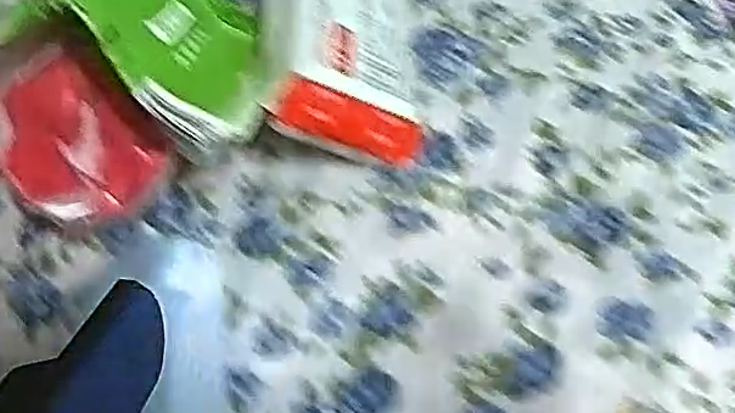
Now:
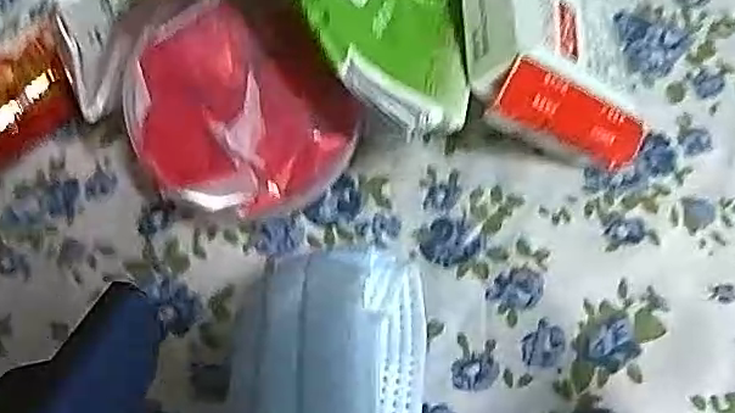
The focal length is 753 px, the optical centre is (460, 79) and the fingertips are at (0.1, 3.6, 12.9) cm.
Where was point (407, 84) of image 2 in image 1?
[199, 106]
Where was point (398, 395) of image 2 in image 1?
[202, 362]
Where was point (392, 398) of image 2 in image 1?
[197, 365]
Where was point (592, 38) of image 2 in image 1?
[371, 54]
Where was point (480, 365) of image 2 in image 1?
[281, 338]
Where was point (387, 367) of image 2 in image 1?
[192, 340]
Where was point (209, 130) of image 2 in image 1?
[60, 155]
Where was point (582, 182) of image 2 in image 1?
[369, 178]
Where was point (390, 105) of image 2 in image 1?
[184, 125]
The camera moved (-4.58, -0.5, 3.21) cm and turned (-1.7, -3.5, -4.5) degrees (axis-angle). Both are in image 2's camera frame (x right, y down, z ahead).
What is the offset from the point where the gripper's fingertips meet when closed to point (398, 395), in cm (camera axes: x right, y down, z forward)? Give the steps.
In image 1: (202, 362)
Lens distortion: too large to triangulate
Depth ≈ 12.9 cm
Right of the camera ≈ -1.1 cm
Down from the camera ≈ 5.8 cm
Offset = (right, down, depth) - fingertips = (-1.1, 5.8, 12.9) - (0.1, 3.6, 12.9) = (-1.2, 2.2, 0.0) cm
Is that point where the fingertips would close? no
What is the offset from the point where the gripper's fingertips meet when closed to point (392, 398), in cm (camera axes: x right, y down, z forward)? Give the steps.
In image 1: (197, 365)
Lens distortion: too large to triangulate
Depth ≈ 12.7 cm
Right of the camera ≈ -1.2 cm
Down from the camera ≈ 5.8 cm
Offset = (right, down, depth) - fingertips = (-1.2, 5.8, 12.7) - (0.1, 3.6, 12.9) = (-1.3, 2.2, -0.2) cm
Is that point where the fingertips would close? no
